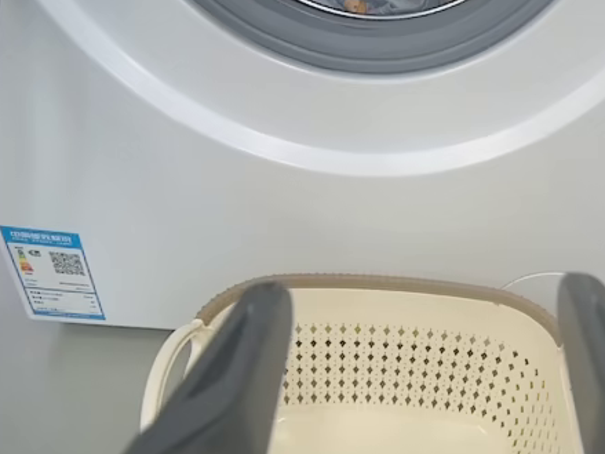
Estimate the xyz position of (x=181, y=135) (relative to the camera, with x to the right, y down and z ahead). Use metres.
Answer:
(-0.082, -0.064, 0.494)

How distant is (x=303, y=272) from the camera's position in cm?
56.7

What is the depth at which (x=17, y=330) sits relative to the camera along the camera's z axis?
0.687 m

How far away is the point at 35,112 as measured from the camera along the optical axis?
19.71 inches

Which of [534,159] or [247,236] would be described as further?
[247,236]

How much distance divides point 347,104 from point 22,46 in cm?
21.2

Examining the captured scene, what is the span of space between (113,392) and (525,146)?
410 mm

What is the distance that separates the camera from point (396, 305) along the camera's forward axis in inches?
20.90

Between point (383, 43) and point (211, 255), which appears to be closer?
point (383, 43)

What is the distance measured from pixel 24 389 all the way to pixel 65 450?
3.12 inches

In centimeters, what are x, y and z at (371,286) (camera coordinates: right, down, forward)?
(5.5, 4.7, 52.5)

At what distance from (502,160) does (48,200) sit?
0.345 m

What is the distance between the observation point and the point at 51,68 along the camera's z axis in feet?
1.552

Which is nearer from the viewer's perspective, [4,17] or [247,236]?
[4,17]

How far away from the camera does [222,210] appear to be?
53.5cm

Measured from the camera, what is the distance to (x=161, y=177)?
0.521m

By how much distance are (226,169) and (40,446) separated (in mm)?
277

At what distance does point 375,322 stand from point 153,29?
10.67 inches

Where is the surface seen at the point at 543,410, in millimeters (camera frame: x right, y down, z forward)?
(182, 141, 492)

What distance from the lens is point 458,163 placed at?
1.561 ft

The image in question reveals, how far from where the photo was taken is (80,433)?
60.2 centimetres
